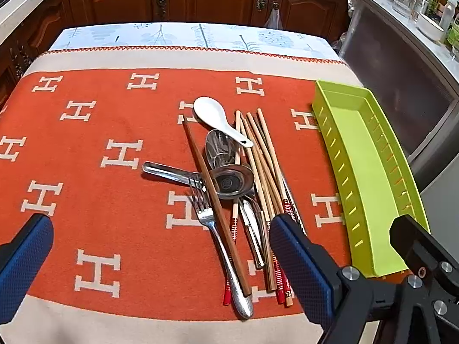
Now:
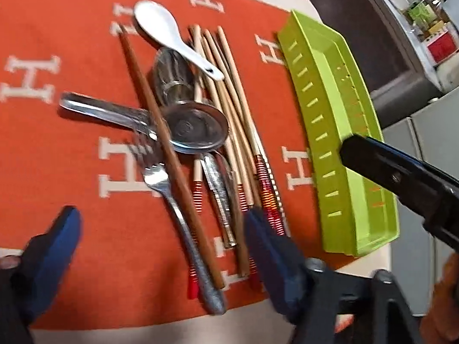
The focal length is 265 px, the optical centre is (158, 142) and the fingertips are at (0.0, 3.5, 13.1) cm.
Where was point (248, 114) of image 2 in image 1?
[278, 170]
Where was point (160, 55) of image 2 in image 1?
[209, 134]
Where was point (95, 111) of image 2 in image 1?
[166, 174]
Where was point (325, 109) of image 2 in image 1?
[344, 158]
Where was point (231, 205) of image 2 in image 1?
[261, 236]
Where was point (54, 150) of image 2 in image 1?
[137, 198]
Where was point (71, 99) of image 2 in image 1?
[150, 166]
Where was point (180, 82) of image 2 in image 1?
[224, 152]
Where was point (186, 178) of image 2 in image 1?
[226, 216]
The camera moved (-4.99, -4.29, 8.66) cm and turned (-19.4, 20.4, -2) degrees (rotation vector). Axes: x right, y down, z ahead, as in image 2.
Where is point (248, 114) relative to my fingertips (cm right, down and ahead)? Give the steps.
Same point in image 1: (278, 170)
Lens distortion: too large to triangulate
Depth by eye ≈ 23.6 cm
Right of the camera ≈ 8.4 cm
Down from the camera ≈ -2.6 cm
From the fingertips = (right, down, depth) - fingertips = (8.4, -2.6, 23.6) - (0.0, 3.5, 13.1) = (8.4, -6.1, 10.5) cm
Between the fingers? no
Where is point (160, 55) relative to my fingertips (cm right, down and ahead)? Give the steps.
Same point in image 1: (209, 134)
Lens distortion: small
With the camera's turn undone = (209, 134) rotated by (19.4, -20.4, 2) degrees = (115, 39)
Parallax in x = 115 - 160 = -45 px
Pixels from centre = 115 - 158 = -43 px
Depth = (focal length · move right - pixels from centre · move ahead) / parallax = (265 · (-4.99) - (-43) · 8.66) / (-45) = (-1322.35 - (-372.38)) / (-45) = -949.97 / (-45) = 21.1 cm
Right of the camera ≈ 0.2 cm
Down from the camera ≈ -7.2 cm
From the fingertips = (right, down, depth) - fingertips = (0.2, -7.2, 21.1) - (0.0, 3.5, 13.1) = (0.2, -10.7, 8.0) cm
Between the fingers? no
